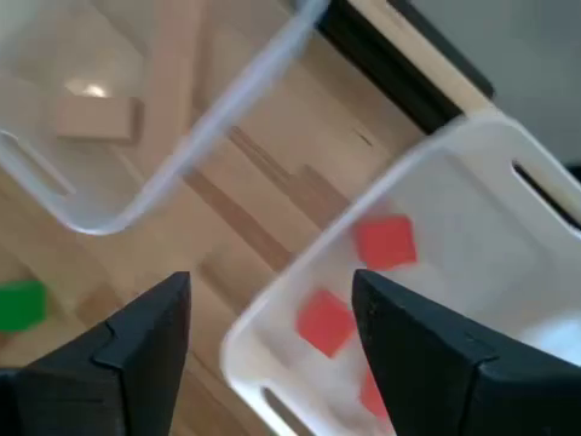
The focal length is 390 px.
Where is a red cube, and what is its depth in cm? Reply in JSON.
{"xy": [326, 320], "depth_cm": 25.5}
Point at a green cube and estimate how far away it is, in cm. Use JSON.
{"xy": [15, 298], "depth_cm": 27.5}
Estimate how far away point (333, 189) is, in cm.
27.5
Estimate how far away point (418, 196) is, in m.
0.27
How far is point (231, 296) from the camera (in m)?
0.29
